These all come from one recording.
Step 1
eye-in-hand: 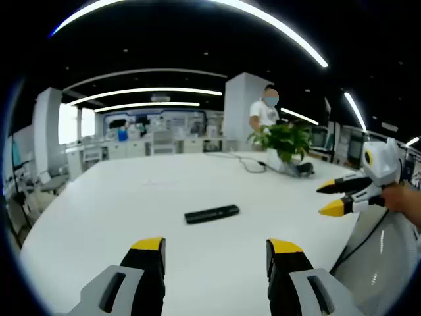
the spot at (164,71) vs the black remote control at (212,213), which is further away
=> spot at (164,71)
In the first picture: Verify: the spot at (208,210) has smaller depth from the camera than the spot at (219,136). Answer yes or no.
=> yes
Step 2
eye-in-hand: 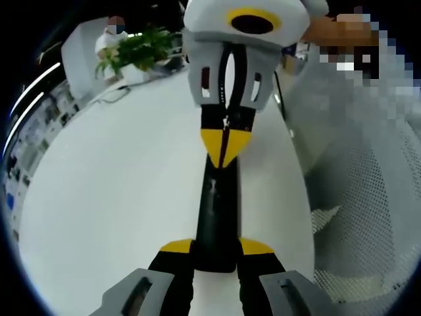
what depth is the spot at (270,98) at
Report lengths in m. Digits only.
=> 0.31
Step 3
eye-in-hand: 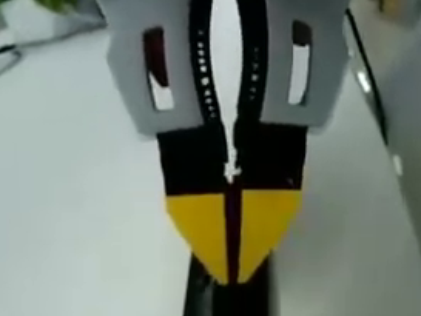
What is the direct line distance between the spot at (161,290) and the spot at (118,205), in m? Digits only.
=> 0.07
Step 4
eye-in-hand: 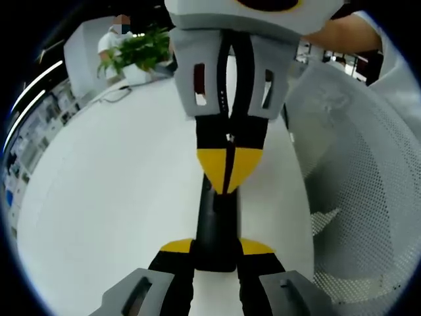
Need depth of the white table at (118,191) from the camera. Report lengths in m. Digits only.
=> 0.17
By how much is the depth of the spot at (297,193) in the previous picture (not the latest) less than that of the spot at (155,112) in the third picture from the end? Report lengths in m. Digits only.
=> 0.17
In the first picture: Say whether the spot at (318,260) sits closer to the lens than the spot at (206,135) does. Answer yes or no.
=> yes
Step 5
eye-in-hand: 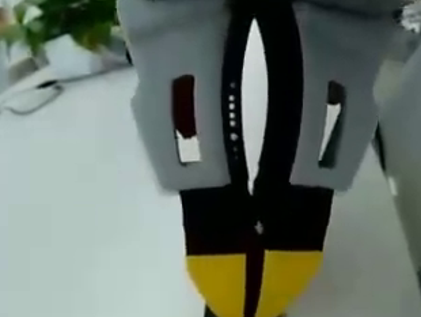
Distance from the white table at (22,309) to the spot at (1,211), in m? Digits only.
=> 0.15
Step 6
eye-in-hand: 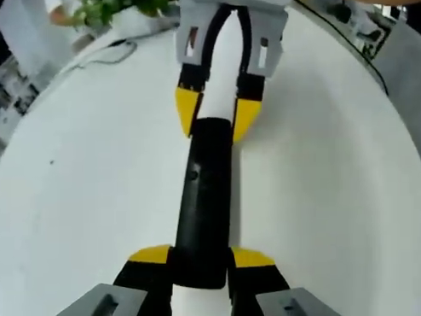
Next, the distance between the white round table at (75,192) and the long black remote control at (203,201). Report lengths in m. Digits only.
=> 0.20
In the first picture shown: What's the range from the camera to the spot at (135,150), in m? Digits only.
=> 2.25
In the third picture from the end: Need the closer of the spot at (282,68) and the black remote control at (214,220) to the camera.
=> spot at (282,68)
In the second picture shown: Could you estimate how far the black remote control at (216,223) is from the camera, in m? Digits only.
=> 0.12
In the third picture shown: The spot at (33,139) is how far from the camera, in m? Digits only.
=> 0.29
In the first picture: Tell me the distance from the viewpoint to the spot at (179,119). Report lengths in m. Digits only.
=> 4.25
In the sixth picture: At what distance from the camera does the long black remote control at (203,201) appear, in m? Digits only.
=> 0.13
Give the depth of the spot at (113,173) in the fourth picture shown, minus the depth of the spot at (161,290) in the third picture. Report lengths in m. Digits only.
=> 0.03
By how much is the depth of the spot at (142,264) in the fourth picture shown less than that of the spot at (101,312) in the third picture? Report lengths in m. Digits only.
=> 0.04
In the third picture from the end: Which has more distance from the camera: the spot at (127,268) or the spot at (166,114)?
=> spot at (166,114)
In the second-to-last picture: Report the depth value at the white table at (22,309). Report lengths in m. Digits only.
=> 0.15
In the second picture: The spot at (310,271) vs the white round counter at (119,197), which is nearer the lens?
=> spot at (310,271)
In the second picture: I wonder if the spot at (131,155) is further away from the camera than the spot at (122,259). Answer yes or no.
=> yes
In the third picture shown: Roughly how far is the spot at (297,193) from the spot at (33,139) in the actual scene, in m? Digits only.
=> 0.27
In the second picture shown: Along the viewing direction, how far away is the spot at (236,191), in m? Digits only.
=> 0.15
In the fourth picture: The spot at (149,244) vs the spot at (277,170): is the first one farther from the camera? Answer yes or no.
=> no
